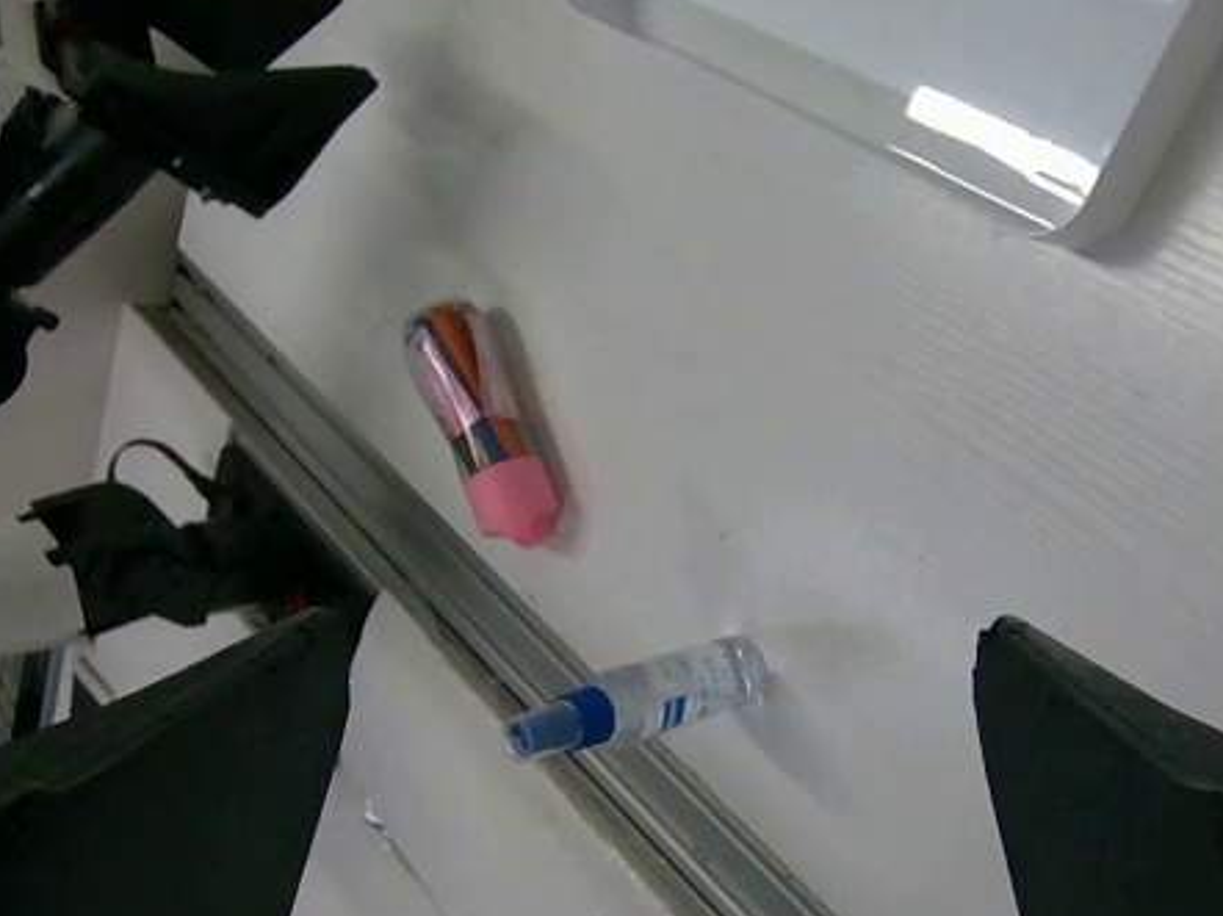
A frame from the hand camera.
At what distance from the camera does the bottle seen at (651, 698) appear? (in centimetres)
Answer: Depth: 43.3 cm.
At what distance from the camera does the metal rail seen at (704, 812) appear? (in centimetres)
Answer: Depth: 52.0 cm.
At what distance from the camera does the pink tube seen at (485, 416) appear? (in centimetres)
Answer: Depth: 54.6 cm.
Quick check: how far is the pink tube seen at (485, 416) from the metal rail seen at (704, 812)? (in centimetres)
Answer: It's about 22.2 cm.
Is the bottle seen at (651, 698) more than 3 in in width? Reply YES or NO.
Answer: NO
